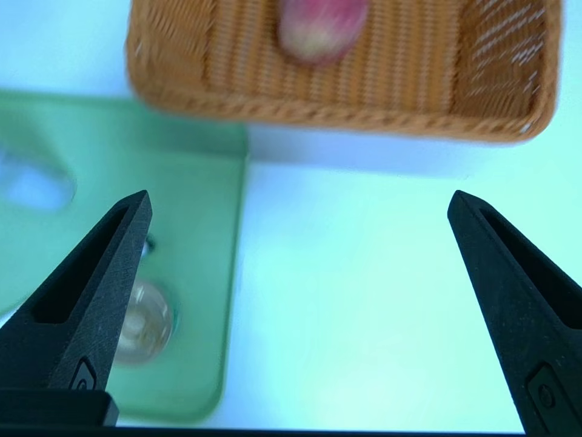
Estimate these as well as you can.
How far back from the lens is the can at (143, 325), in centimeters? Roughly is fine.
29 cm

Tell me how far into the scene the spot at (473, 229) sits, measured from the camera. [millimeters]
106 mm

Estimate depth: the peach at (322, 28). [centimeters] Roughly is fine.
30 cm

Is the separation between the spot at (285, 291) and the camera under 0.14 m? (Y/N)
N

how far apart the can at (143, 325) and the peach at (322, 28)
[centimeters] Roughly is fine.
26 cm

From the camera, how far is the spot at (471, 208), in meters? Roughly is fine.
0.11 m

